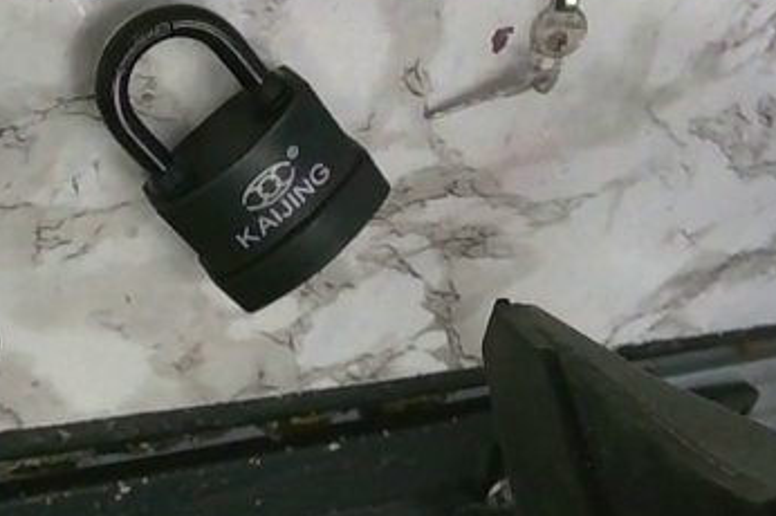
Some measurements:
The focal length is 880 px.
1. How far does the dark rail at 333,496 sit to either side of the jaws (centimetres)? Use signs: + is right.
3.2
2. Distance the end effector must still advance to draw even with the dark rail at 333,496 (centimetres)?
5.8
